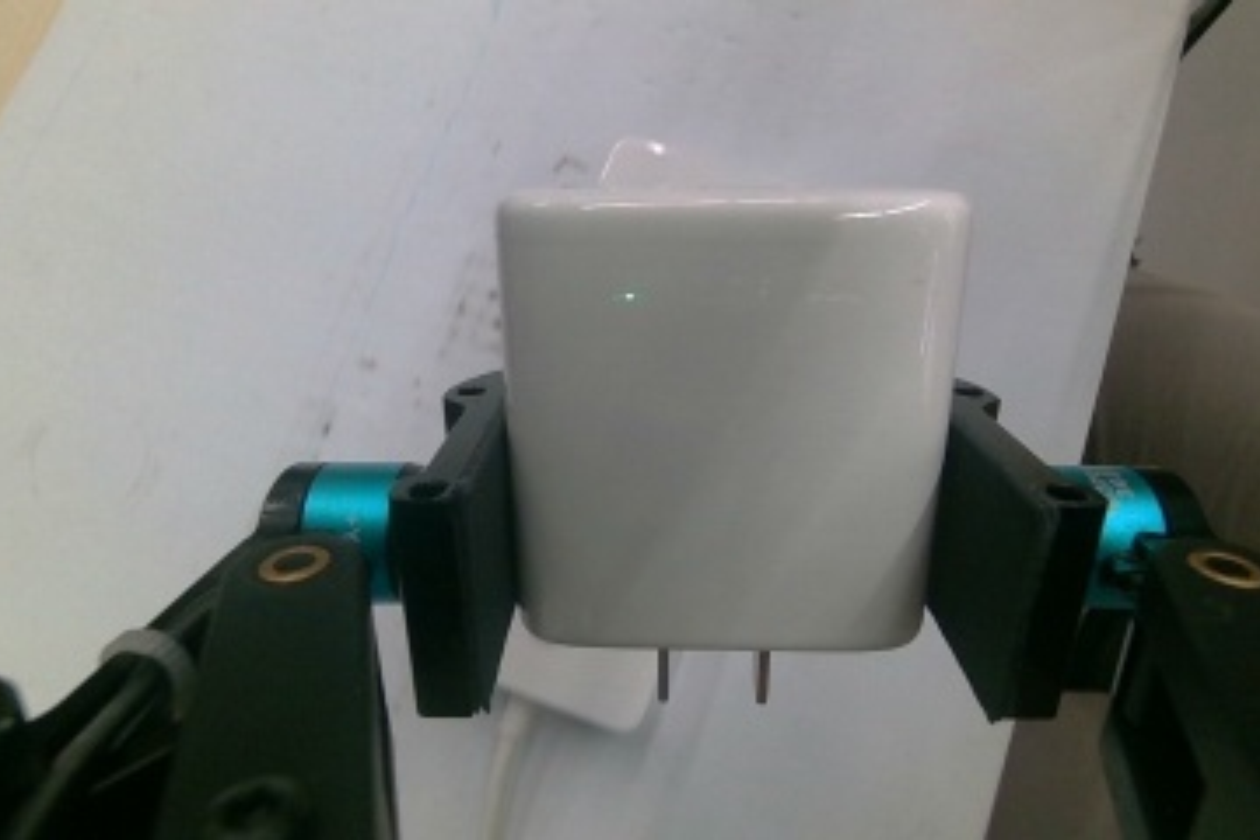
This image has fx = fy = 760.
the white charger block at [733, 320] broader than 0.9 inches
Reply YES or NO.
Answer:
YES
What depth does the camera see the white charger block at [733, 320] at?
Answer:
I'd say 0.08 metres.
